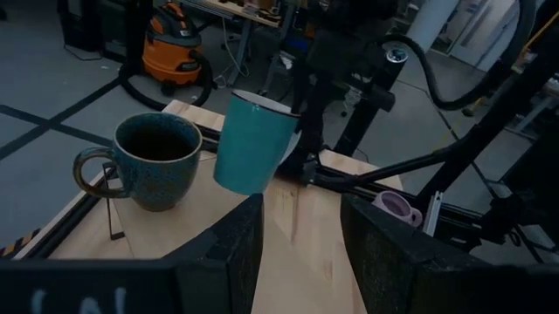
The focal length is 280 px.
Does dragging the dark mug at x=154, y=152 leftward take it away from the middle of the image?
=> Yes
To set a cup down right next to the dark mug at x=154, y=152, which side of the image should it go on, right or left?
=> Left
